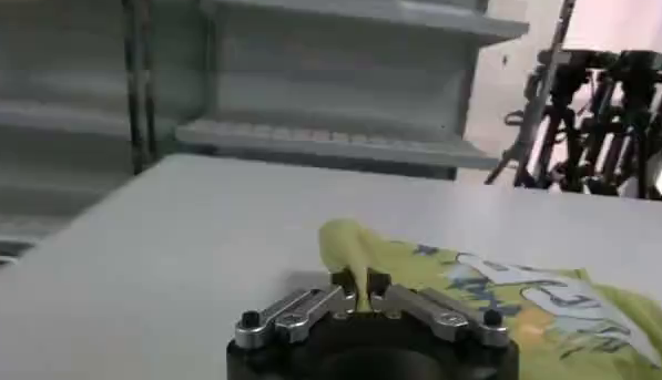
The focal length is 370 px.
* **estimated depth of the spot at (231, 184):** 48 cm
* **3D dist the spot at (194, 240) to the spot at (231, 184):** 15 cm
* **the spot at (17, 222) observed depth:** 127 cm
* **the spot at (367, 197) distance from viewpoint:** 48 cm
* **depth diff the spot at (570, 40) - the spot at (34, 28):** 27 cm
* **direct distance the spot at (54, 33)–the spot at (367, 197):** 134 cm
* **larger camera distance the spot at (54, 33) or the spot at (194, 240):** The spot at (54, 33)
